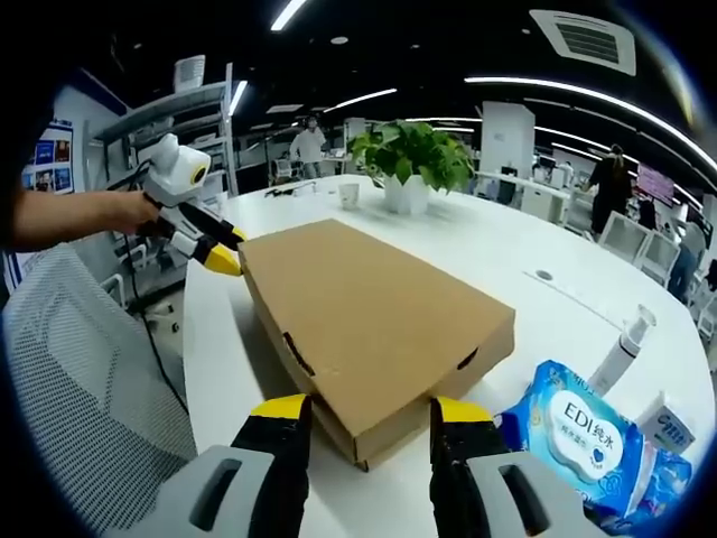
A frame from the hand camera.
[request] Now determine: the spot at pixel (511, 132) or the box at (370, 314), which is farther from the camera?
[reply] spot at pixel (511, 132)
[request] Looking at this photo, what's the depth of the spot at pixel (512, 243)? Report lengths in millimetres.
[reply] 524
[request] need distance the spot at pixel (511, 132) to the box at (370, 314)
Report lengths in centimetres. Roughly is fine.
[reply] 592
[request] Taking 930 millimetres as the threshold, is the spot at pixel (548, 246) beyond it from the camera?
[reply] No.
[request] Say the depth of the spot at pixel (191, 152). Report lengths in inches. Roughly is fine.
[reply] 7
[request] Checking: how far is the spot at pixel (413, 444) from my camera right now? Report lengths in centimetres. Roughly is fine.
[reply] 16
